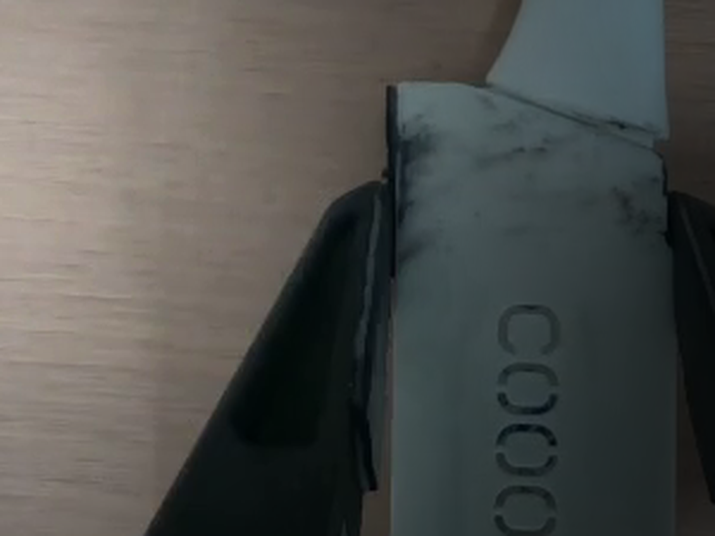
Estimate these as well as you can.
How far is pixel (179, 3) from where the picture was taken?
about 6.0 inches
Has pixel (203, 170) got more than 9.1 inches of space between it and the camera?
no
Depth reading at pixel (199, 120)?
about 5.9 inches
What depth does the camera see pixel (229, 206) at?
about 5.8 inches
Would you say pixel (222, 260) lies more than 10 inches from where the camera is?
no
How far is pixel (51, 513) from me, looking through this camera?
about 5.7 inches
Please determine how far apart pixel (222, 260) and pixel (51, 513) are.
about 2.0 inches
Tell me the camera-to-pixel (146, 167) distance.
about 5.9 inches
